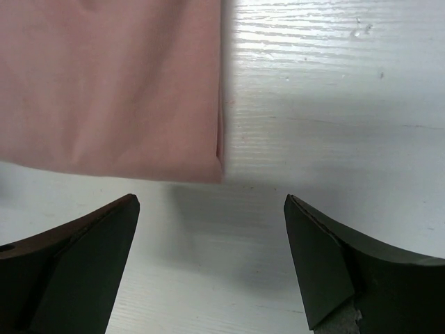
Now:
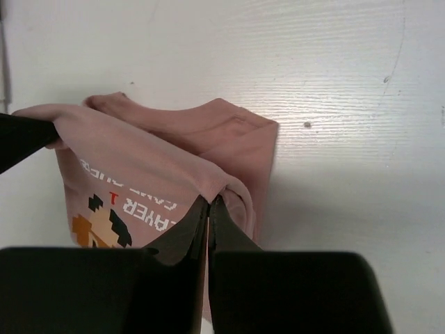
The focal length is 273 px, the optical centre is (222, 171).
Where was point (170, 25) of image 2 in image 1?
out of view
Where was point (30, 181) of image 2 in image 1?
out of view
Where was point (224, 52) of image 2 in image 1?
out of view
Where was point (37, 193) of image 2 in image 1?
out of view
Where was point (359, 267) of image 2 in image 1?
on the gripper
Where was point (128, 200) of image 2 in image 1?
out of view
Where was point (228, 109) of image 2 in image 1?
out of view
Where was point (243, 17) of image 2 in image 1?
out of view
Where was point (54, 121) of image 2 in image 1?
out of view
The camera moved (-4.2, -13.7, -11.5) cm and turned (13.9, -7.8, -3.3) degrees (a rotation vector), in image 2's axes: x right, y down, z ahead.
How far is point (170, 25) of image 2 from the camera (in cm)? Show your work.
Same point in image 1: out of view, so can't triangulate
Estimated depth ≈ 29.8 cm
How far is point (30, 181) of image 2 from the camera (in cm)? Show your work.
Same point in image 1: out of view, so can't triangulate
Estimated depth ≈ 39.8 cm
